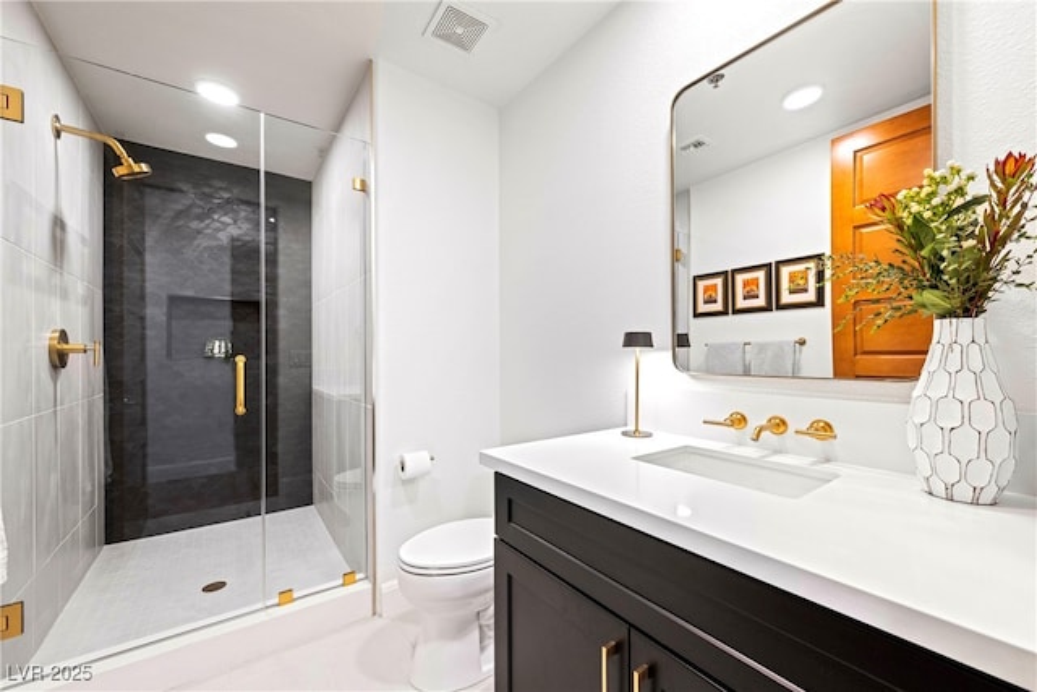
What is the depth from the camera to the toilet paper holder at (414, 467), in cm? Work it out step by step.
Edge pixels: (397, 462), (434, 462)
Physical span across the view: about 17.0 cm
Span in the image = 434 - 397 = 37 px
Focal length: about 430 px
Distance from the camera = focal length * physical span / span in the image = 430 * 17.0 / 37 = 197.6 cm
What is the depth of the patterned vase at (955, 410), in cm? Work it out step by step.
Edge pixels: (964, 317), (963, 503)
Physical span across the view: about 33.0 cm
Span in the image = sqrt((964 - 963)^2 + (503 - 317)^2) = 186 px
Distance from the camera = focal length * physical span / span in the image = 430 * 33.0 / 186 = 76.3 cm
